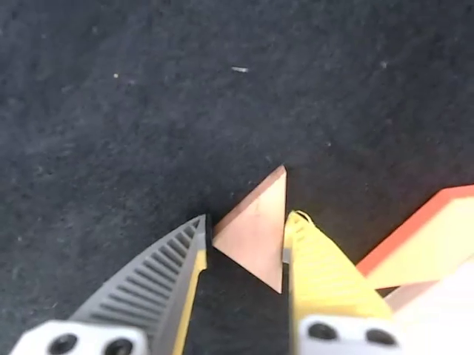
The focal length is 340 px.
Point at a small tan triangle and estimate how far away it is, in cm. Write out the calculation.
Pixel: (257, 225)
Edge pixels: (215, 226), (283, 229)
Apparent size = √((283 − 215)² + (229 − 226)²) = 68 px
Real size ≈ 2.4 cm
Distance = focal length × real size ÷ apparent size = 340 × 2.4 ÷ 68 = 12.0 cm
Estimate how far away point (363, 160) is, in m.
0.111
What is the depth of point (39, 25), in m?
0.090
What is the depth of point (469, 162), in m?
0.112
